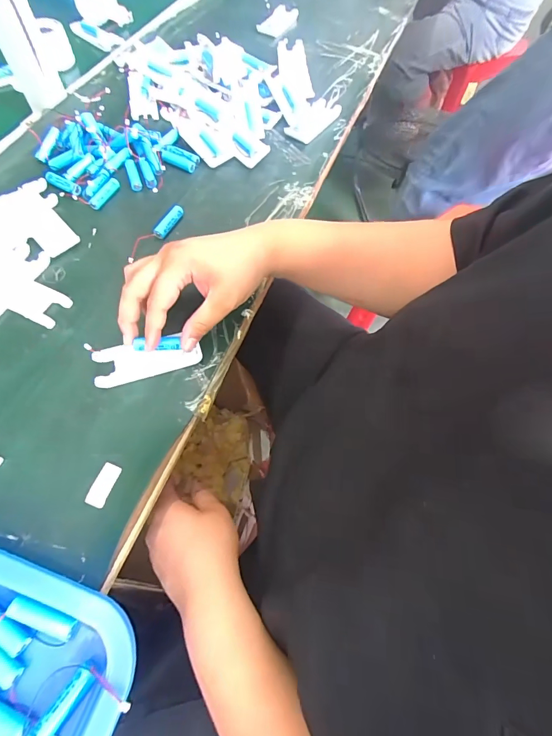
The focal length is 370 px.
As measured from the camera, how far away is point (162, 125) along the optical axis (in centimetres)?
54.8

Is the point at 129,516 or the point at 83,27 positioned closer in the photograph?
the point at 129,516

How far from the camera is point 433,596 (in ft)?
0.603

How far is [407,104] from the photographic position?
136.4 centimetres

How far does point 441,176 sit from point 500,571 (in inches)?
39.97

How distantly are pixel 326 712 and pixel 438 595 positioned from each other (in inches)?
3.88

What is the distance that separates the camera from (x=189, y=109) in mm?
537

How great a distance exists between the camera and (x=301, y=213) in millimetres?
491

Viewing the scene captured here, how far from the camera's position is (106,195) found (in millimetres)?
471

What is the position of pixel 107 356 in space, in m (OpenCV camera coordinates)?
(-0.171, -0.013, 0.379)

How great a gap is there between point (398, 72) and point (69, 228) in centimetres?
133.1

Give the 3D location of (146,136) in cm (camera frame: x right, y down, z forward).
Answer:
(-17.6, -31.6, 49.3)

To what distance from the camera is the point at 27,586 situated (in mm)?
271

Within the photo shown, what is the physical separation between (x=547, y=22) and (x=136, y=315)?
3.443ft

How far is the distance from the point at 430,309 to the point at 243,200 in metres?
0.312

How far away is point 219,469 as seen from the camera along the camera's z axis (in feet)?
2.609

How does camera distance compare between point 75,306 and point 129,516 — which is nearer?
point 129,516

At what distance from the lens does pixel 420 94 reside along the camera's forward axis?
4.411 feet

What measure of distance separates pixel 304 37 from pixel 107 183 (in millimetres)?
537

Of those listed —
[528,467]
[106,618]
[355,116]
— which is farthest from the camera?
[355,116]

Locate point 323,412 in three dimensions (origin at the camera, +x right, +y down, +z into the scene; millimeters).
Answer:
(42, 39, 335)

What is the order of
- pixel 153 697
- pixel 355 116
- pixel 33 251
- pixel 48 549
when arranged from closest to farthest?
pixel 48 549
pixel 153 697
pixel 33 251
pixel 355 116

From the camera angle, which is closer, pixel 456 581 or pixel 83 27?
pixel 456 581
